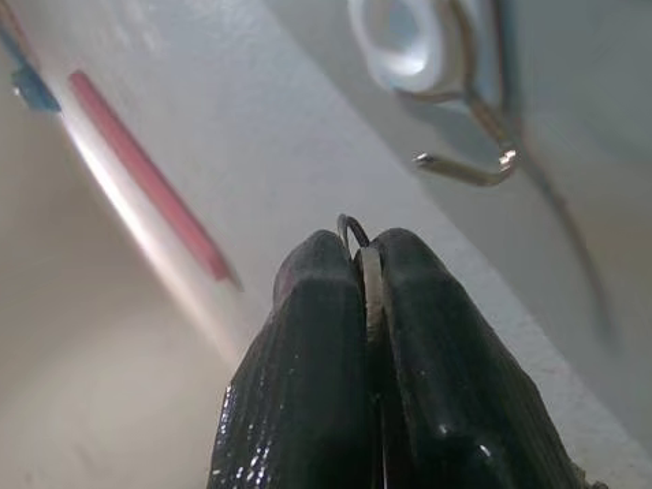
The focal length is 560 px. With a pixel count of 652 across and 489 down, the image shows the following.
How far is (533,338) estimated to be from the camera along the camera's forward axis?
0.15 metres

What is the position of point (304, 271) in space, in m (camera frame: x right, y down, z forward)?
(-0.003, 0.004, 0.077)

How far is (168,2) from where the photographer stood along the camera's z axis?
251 millimetres

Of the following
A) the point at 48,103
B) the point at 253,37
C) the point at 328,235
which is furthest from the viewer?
the point at 48,103

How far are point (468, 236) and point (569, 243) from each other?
35 mm

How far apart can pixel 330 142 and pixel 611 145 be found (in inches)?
4.48

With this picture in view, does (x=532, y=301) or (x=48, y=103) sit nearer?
(x=532, y=301)

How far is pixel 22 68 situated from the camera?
2.886 ft

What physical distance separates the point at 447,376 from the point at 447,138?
79 millimetres

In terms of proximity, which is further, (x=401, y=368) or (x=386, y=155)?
(x=386, y=155)

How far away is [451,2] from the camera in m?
0.10

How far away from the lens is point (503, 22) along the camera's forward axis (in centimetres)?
9.8

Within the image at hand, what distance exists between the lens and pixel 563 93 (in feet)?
0.31

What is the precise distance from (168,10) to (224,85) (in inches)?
1.84

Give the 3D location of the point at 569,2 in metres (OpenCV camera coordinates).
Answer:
(0.038, -0.038, 0.084)

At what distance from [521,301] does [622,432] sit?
4.1 cm

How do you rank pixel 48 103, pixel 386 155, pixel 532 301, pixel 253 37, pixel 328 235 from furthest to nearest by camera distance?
1. pixel 48 103
2. pixel 253 37
3. pixel 386 155
4. pixel 532 301
5. pixel 328 235

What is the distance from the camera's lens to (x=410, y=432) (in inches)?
2.39

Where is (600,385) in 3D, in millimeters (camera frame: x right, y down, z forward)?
(68, 35, 137)

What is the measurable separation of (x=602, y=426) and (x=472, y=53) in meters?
0.11

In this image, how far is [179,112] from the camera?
35.2 centimetres

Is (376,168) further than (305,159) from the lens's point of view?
No

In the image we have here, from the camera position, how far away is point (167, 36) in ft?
0.92
